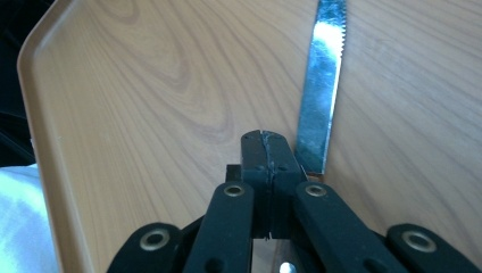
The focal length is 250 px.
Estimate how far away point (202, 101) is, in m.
0.142
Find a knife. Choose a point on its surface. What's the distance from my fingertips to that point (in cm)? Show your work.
Where the fingertips would meet: pixel (259, 155), depth ~ 11.2 cm
Knife: pixel (322, 75), depth ~ 11.4 cm
Forward = object depth - fingertip depth = 11.4 - 11.2 = 0.2 cm
Right of the fingertips ~ 2.9 cm
Down from the fingertips ~ -3.7 cm
Total distance = sqrt(forward**2 + right**2 + down**2) = sqrt(0.2**2 + 2.9**2 + (-3.7)**2) = 4.7 cm
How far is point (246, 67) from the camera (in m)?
0.136
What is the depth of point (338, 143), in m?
0.104
